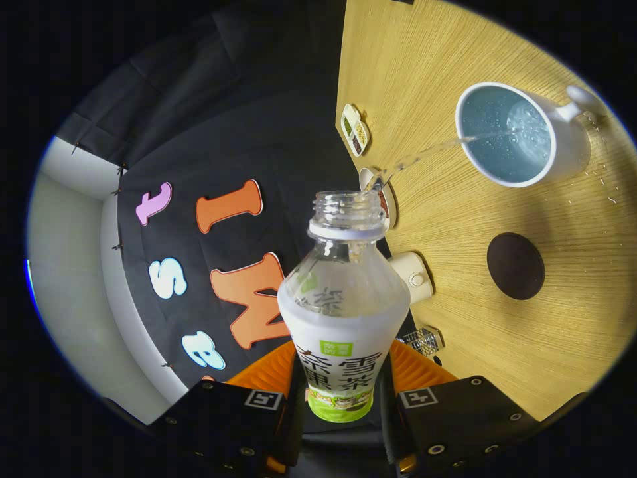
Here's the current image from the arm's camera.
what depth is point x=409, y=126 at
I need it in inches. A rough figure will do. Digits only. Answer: 13
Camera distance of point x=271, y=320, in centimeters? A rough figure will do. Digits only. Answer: 73
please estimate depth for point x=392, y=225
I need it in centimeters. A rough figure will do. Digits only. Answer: 60
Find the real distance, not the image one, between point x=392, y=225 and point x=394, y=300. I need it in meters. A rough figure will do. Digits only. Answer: 0.55
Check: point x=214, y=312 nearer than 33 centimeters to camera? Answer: nope
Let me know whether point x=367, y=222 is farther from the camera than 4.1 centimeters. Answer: yep
